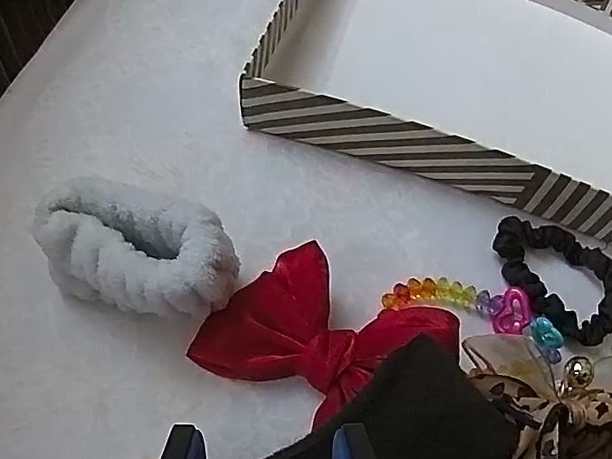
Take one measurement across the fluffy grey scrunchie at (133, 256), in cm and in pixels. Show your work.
Actual span: about 4.8 cm
Edge pixels: (124, 312), (147, 188)
Span in the image = sqrt((147 - 124)^2 + (312 - 188)^2) = 126 px
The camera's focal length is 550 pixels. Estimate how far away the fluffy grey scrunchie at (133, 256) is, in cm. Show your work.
Depth = focal length * actual span / span in the image = 550 * 4.8 / 126 = 21.0 cm
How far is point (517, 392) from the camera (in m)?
0.192
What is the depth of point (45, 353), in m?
0.219
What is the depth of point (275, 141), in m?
0.270
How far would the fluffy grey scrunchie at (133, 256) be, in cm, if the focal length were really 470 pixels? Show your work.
Depth = focal length * actual span / span in the image = 470 * 4.8 / 126 = 17.9 cm
